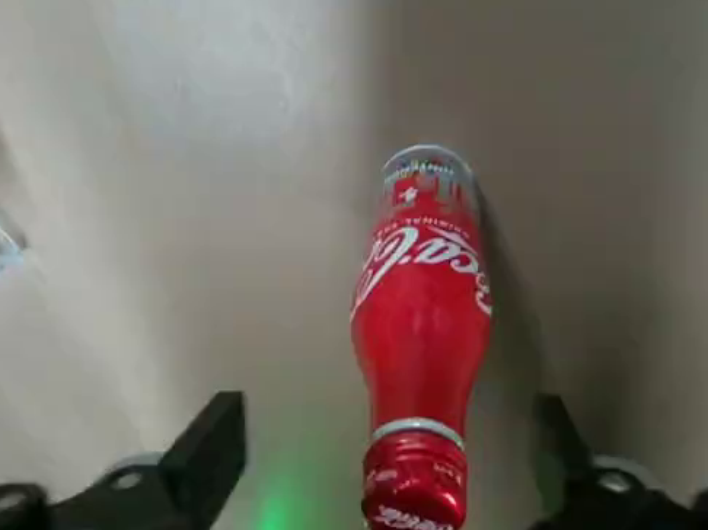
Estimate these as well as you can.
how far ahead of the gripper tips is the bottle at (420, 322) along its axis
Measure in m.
~0.032 m
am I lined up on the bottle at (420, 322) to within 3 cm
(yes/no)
Yes
